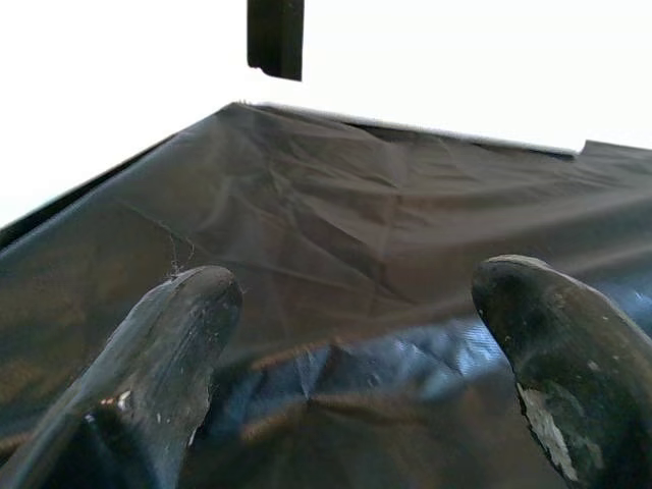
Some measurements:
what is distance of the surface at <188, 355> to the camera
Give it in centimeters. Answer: Somewhere near 7.0 cm.
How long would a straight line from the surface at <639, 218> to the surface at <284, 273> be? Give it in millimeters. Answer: About 282 mm apart.
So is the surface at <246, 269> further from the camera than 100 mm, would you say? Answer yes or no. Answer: yes
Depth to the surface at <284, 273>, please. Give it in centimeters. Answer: It's about 20.4 cm away.
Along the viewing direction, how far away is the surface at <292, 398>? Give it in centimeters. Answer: Estimated at 14.0 cm.
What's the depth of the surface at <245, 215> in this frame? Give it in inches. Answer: Around 9.9 in.
